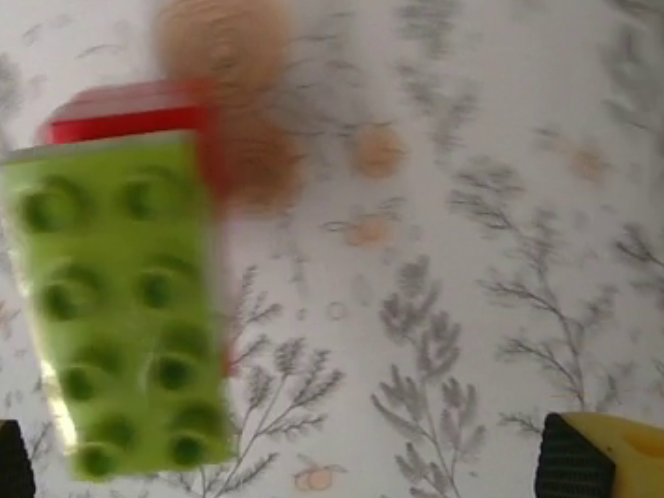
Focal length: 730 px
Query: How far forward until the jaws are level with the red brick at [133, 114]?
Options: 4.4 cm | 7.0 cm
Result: 7.0 cm
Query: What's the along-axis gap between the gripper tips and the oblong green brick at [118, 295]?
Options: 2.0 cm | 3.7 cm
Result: 3.7 cm
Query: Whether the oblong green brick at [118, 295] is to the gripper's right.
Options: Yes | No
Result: No
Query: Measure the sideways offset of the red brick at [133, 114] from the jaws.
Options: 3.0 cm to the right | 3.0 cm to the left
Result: 3.0 cm to the left
